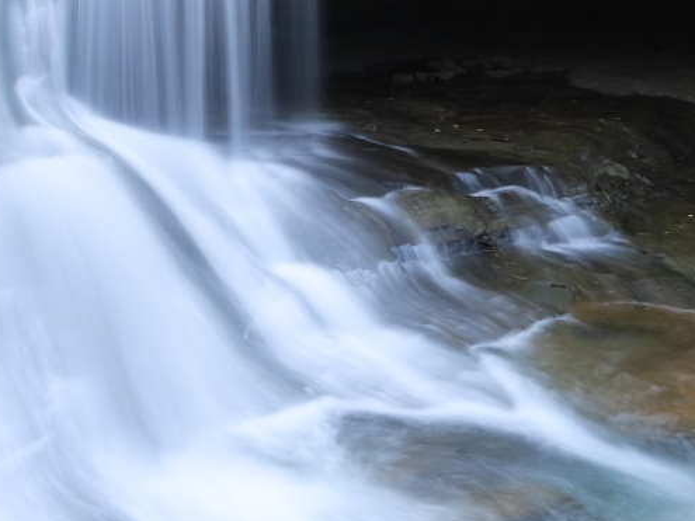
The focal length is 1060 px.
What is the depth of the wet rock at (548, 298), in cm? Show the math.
Endpoints: (520, 291), (575, 300)
Physical size ~ 31.8 cm
Apparent size = sqrt((575 - 520)**2 + (300 - 291)**2) = 56 px
Distance from the camera = focal length * physical size / apparent size = 1060 * 31.8 / 56 = 601.9 cm
